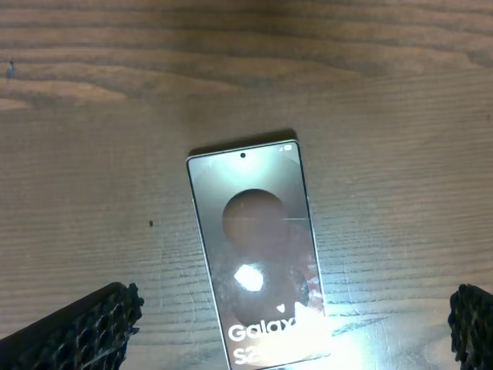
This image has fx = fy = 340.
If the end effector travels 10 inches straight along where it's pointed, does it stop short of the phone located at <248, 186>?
no
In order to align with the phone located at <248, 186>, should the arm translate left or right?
left
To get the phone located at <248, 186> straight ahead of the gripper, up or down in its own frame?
down
